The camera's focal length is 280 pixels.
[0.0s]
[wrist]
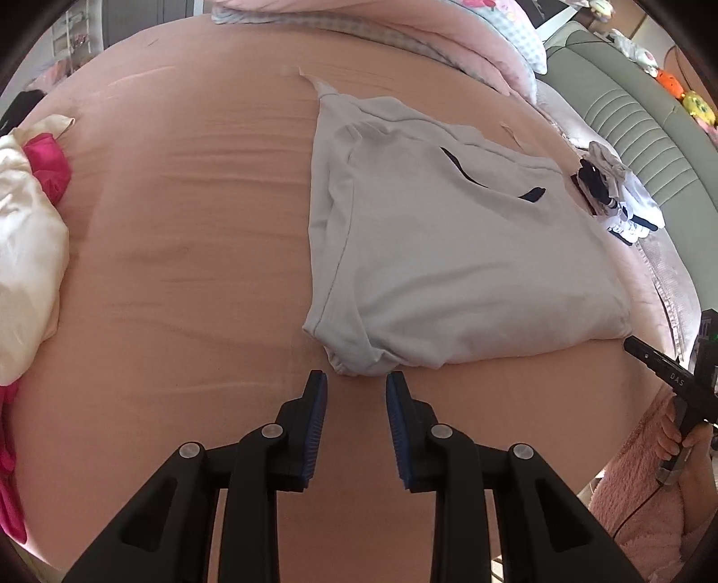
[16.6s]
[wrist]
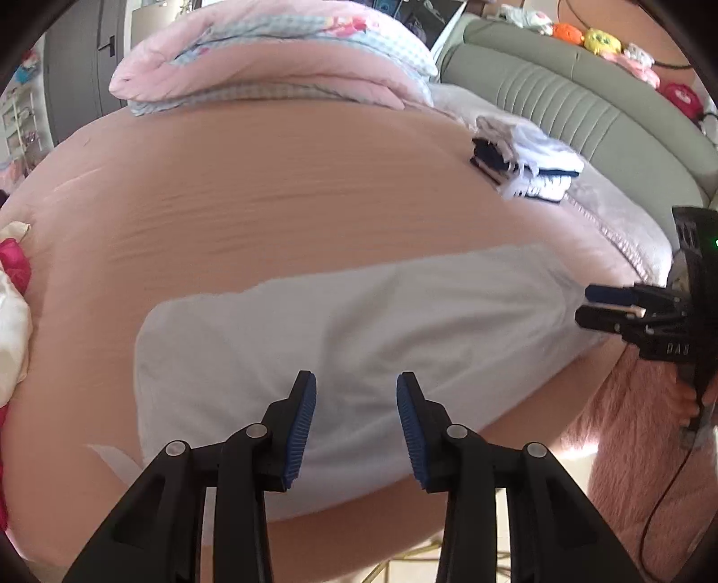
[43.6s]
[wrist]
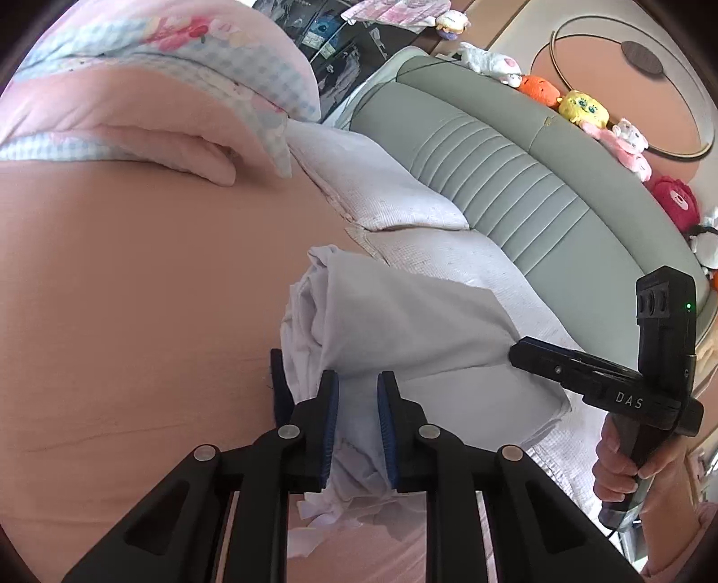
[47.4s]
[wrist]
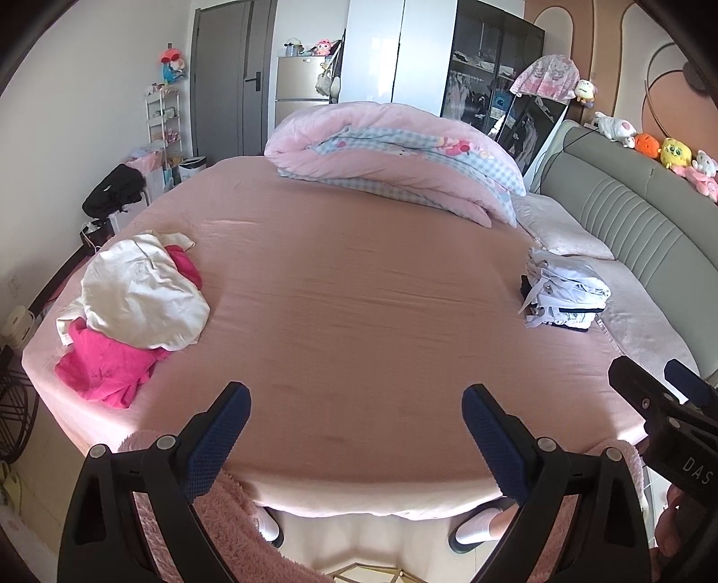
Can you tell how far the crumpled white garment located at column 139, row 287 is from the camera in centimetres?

42.0 centimetres

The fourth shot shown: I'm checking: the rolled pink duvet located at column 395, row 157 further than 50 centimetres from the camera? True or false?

true

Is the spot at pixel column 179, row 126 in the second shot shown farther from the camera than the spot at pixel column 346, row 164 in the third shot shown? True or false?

false

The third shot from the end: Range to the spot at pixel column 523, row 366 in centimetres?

16.6 centimetres

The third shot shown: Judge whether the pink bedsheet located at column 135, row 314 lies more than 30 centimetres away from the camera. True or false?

false

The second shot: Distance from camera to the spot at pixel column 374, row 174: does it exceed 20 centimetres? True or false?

true

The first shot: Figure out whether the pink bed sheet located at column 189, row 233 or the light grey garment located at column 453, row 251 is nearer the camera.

the pink bed sheet

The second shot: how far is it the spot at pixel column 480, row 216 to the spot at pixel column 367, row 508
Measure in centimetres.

34.8 centimetres

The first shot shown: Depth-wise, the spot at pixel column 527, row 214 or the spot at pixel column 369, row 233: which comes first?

the spot at pixel column 369, row 233

